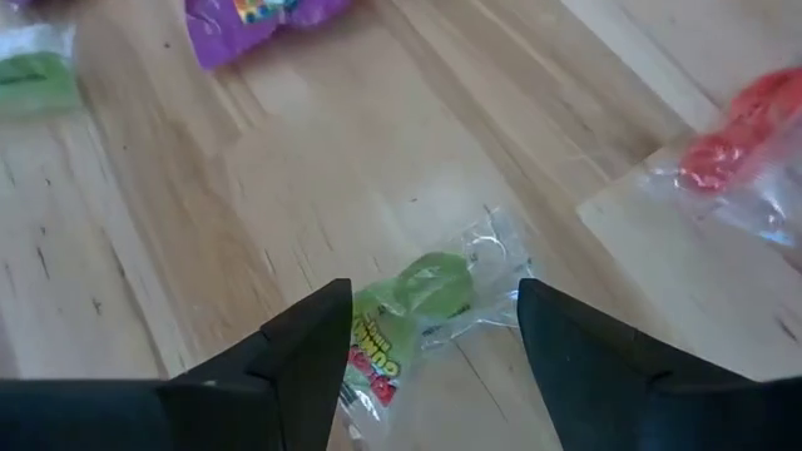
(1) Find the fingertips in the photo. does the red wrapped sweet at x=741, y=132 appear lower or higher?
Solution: In the photo, the red wrapped sweet at x=741, y=132 appears higher than the fingertips.
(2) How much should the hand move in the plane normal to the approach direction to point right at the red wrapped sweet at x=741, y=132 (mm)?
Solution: Shift 88 millimetres right and 42 millimetres up.
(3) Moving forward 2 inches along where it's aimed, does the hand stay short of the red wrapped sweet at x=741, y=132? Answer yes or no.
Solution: No.
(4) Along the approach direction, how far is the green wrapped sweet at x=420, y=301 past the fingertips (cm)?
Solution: About 1 centimetre.
